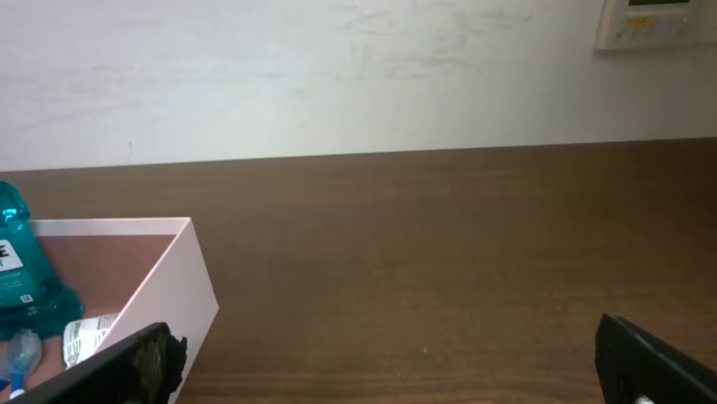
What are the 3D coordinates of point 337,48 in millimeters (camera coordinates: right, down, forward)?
(-28, -210, 552)

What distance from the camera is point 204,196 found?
537mm

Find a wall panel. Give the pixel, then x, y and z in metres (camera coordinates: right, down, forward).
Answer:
(668,6), at (0.412, -0.259, 0.518)

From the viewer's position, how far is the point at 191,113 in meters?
0.60

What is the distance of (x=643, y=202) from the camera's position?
469 mm

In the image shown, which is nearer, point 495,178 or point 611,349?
point 611,349

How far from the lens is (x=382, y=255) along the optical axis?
0.41m

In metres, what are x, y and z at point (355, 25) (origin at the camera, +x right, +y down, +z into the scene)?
(-0.004, -0.235, 0.538)

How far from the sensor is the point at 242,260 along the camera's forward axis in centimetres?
41.6

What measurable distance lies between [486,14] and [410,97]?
0.15 meters

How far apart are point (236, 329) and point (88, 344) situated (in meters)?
0.10

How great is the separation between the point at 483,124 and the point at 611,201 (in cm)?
21.0

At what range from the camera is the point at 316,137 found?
0.62 meters

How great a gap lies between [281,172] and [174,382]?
0.50 meters

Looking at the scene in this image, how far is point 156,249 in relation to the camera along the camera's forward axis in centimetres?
31.9

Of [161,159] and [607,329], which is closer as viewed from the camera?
[607,329]

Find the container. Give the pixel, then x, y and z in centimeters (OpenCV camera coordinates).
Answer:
[179,285], at (-12.3, 5.7, 28.4)

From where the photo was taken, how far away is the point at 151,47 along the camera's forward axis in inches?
21.73

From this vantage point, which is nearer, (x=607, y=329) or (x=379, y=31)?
(x=607, y=329)
